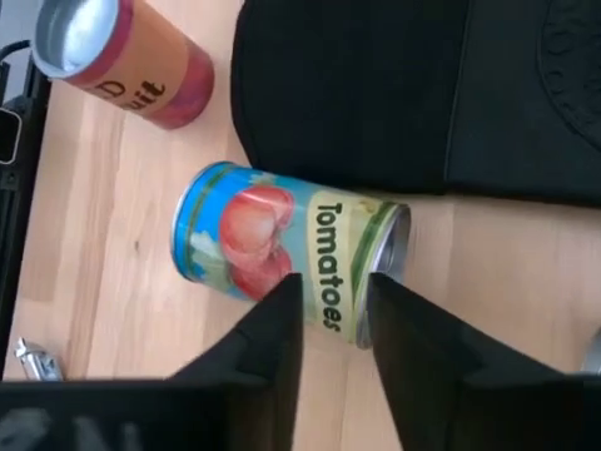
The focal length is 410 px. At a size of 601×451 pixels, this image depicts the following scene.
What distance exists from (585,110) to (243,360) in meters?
0.188

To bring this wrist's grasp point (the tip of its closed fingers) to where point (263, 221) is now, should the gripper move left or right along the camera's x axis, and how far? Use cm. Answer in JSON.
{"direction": "left", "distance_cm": 2.6}

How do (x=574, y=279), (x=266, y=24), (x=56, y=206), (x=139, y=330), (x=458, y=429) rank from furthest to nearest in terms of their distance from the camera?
(x=56, y=206) > (x=139, y=330) > (x=266, y=24) > (x=574, y=279) > (x=458, y=429)

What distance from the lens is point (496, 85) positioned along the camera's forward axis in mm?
192

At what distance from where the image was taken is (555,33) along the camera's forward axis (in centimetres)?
18.5

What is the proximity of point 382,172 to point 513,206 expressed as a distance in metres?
0.064

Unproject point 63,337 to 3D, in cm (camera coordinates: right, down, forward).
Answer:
(-17.5, 8.3, 29.9)

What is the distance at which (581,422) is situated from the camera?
38 millimetres

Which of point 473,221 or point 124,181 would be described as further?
point 124,181

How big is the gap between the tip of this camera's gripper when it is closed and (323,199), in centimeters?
6.6

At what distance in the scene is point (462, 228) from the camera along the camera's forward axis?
0.202m

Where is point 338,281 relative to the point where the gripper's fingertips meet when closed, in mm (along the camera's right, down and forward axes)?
(3, 2, 45)

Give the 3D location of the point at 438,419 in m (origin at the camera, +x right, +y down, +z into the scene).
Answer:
(0.023, 0.032, 0.066)

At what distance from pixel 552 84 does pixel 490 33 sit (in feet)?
0.129

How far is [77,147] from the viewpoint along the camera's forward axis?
1.048ft

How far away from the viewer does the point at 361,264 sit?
0.151 m

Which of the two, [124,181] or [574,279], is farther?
[124,181]

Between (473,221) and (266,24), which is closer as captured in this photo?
(473,221)

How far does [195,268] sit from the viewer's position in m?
0.188

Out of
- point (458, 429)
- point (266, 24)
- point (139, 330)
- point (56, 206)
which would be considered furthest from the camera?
point (56, 206)

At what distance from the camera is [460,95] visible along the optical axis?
0.650 ft

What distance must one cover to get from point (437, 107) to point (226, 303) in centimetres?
16.2

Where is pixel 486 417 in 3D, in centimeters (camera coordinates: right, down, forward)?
(2.5, 2.5, 5.3)

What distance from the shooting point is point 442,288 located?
0.662 feet

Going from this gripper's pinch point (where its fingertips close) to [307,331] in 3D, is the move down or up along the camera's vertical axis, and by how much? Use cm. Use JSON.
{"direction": "down", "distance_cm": 4.0}

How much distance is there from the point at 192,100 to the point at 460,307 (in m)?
0.201

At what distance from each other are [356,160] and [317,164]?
0.020m
